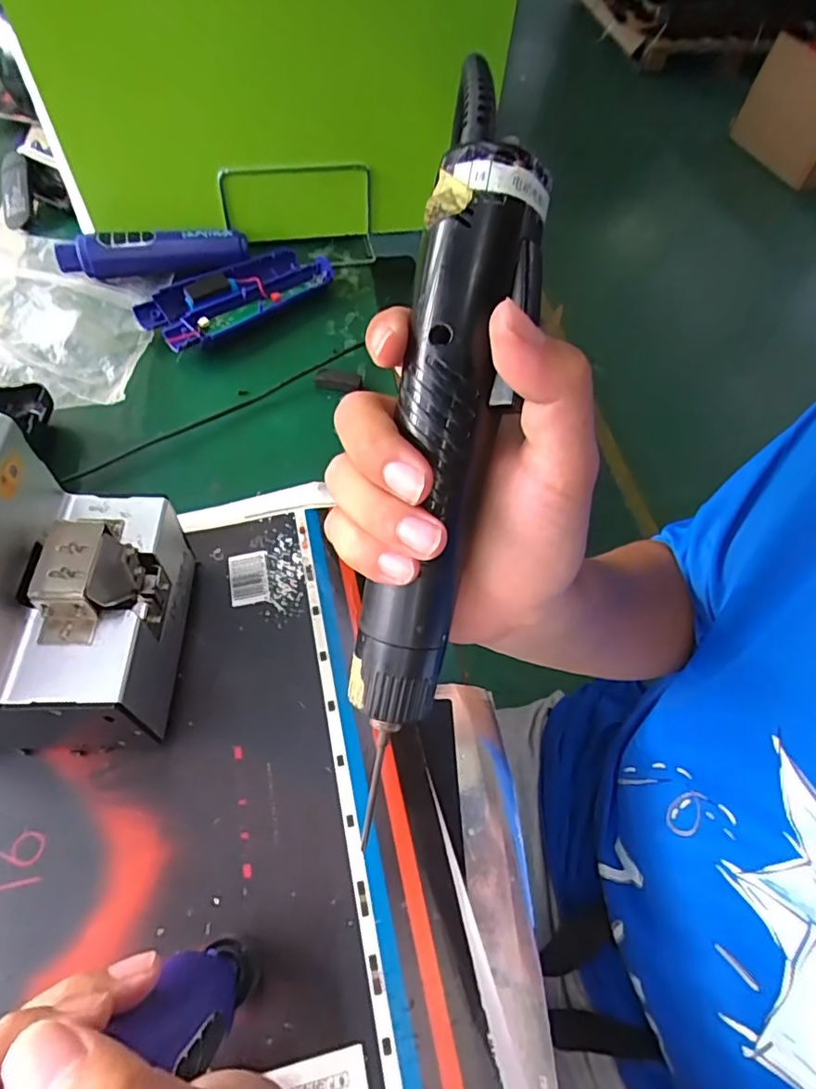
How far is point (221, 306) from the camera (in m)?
0.529
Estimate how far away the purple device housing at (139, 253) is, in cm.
54.3
